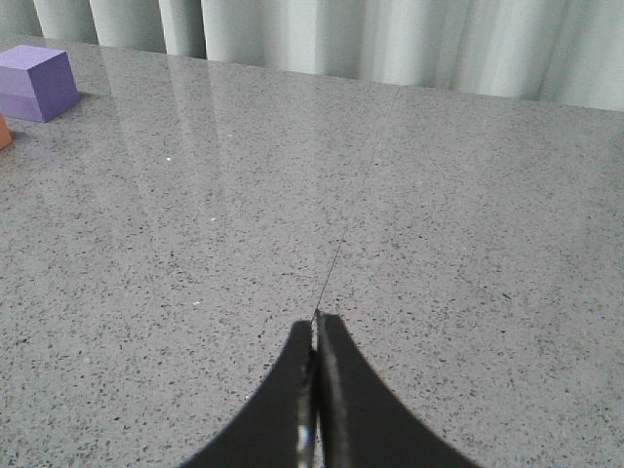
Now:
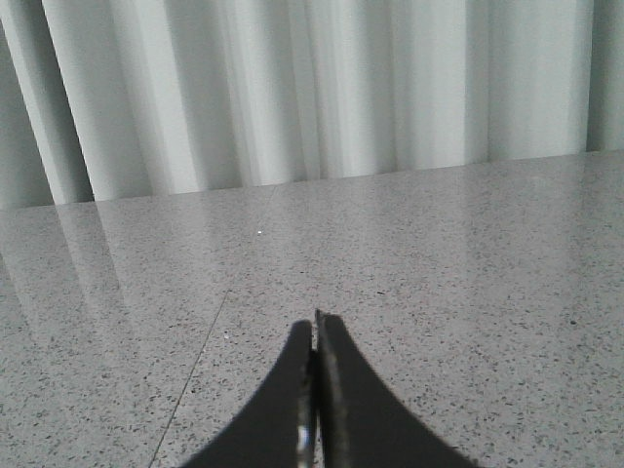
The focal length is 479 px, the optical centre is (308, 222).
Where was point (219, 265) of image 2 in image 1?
[334, 200]
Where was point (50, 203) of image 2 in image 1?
[162, 51]
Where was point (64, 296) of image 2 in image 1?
[182, 198]
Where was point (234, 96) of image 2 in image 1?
out of view
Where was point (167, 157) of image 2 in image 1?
[288, 27]
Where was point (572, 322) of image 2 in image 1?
out of view
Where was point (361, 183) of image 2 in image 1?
[499, 110]
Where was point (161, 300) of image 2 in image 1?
[274, 233]
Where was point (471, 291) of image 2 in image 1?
[609, 324]
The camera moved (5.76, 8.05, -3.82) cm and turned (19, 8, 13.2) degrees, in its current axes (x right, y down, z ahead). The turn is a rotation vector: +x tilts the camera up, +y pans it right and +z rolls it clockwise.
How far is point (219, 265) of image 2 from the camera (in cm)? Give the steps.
Same point in image 1: (334, 200)
Lens distortion: small
Without the rotation = (334, 200) rotated by (-19, -8, -13.2) degrees = (280, 364)
Shift in y = 364 − 265 = 99 px
Pixels from centre = 364 − 222 = 142 px
Depth = (focal length × move down − pixels from centre × move ahead) / shift = (479 × 8.05 − 142 × (-3.82)) / 99 = (3855.95 − (-542.44)) / 99 = 4398.39 / 99 = 44.4 cm
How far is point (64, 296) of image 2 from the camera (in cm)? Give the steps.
Same point in image 1: (182, 198)
Lens distortion: small
Without the rotation = (182, 198) rotated by (-19, -8, -13.2) degrees = (116, 404)
Shift in y = 404 − 296 = 108 px
Pixels from centre = 404 − 222 = 182 px
Depth = (focal length × move down − pixels from centre × move ahead) / shift = (479 × 8.05 − 182 × (-3.82)) / 108 = (3855.95 − (-695.24)) / 108 = 4551.19 / 108 = 42.1 cm
